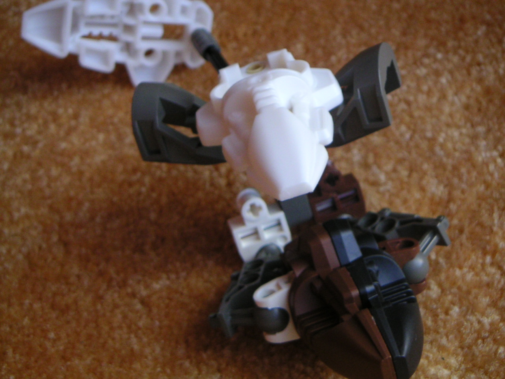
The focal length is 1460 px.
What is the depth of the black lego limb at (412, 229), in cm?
53.8
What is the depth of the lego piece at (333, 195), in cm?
52.1
